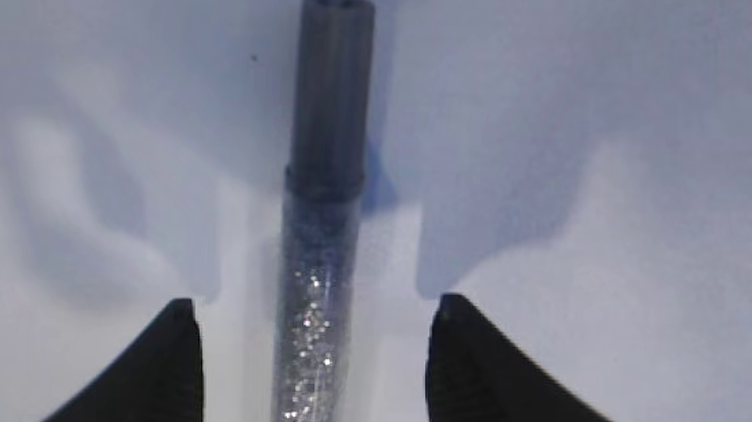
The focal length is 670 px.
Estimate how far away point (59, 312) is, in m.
0.144
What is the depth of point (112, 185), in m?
0.130
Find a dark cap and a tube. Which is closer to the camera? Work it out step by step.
Dark cap: at (328, 93), depth ≈ 10.9 cm
Tube: at (317, 392), depth ≈ 13.7 cm
Comparison: 10.9 < 13.7
Closer: dark cap
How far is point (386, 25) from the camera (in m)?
0.114
